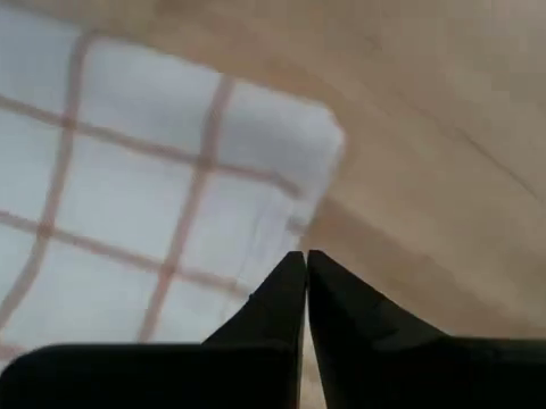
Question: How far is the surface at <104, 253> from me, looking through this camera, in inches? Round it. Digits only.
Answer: 7

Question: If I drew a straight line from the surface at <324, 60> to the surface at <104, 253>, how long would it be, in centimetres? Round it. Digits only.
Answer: 15

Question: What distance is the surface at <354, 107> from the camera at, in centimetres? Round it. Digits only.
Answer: 18

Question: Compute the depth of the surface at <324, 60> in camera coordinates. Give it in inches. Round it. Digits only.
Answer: 7

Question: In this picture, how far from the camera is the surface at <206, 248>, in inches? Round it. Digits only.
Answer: 7

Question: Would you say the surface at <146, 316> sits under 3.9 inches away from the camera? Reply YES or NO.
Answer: NO

